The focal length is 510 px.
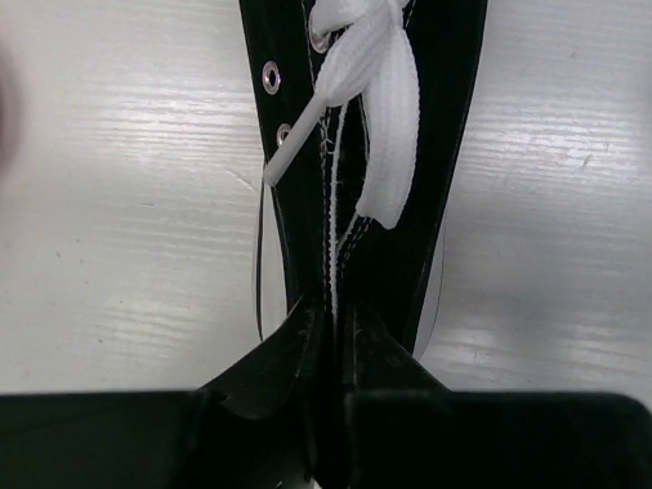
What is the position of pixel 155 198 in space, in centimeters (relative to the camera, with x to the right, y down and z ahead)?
(-6.9, -1.8, 20.9)

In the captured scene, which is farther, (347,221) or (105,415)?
(347,221)

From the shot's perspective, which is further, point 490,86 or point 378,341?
point 490,86

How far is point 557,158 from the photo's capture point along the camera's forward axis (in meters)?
0.186

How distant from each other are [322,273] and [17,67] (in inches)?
6.61

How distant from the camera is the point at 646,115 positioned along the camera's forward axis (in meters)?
0.180

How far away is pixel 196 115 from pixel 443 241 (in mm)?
109

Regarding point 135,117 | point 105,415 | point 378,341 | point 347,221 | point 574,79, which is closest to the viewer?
point 105,415

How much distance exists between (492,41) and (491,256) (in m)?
0.081

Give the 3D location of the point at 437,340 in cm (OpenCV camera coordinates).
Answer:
(4.5, 3.9, 20.0)

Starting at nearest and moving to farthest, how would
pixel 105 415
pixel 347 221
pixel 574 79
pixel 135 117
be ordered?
1. pixel 105 415
2. pixel 347 221
3. pixel 574 79
4. pixel 135 117

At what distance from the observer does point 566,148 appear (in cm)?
18.6

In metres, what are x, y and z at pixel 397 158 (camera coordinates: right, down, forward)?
(0.014, -0.016, 0.096)

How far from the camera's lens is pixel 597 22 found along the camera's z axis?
179 mm

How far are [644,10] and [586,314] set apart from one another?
115mm

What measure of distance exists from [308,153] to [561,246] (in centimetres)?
12.1

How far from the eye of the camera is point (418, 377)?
8.3 cm

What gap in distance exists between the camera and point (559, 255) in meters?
0.190

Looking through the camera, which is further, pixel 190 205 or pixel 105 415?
pixel 190 205

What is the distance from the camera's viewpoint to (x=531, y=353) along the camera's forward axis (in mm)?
196

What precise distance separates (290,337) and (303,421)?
0.029 meters

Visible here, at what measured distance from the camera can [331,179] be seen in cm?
11.7

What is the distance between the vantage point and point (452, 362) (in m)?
0.201
